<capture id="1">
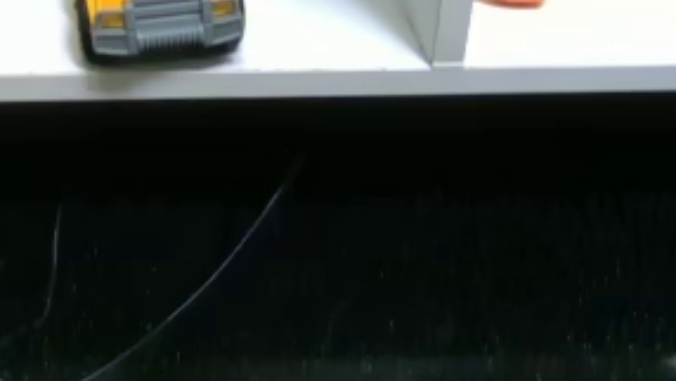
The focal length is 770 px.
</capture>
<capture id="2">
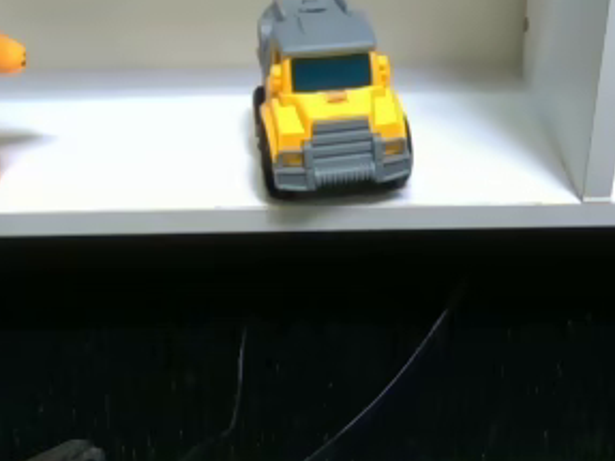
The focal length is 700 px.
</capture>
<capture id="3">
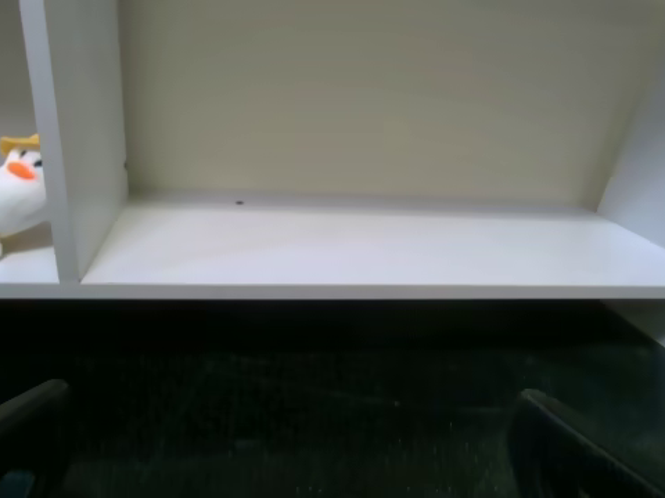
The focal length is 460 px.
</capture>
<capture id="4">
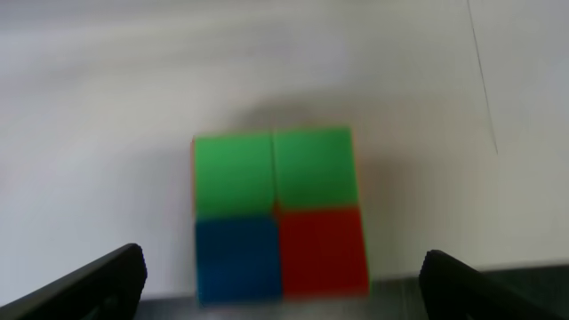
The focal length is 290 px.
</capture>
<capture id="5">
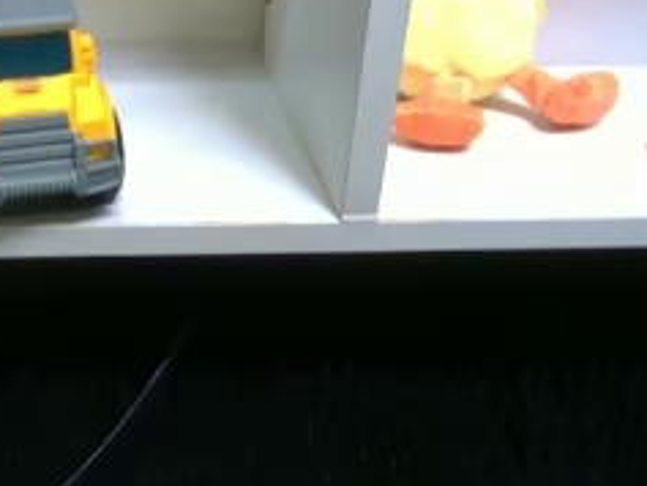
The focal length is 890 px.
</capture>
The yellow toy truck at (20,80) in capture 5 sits 10.2 inches from the camera.
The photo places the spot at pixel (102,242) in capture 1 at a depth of 13.5 inches.
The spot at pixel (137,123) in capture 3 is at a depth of 16.8 inches.
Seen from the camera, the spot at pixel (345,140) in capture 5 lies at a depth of 11.9 inches.
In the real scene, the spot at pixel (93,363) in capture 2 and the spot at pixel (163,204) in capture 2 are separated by 4.3 inches, point to point.
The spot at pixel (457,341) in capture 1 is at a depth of 12.3 inches.
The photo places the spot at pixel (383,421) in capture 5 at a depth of 14.2 inches.
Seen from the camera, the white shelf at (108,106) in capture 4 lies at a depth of 6.0 inches.
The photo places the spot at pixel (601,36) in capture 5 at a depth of 18.5 inches.
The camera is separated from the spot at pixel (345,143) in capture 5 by 11.9 inches.
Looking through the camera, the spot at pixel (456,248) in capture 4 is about 5.6 inches away.
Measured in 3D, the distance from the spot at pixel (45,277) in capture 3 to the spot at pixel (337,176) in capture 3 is 11.7 inches.
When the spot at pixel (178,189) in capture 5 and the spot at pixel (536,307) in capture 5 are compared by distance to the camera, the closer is the spot at pixel (178,189) in capture 5.
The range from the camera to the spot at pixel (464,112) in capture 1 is 17.7 inches.
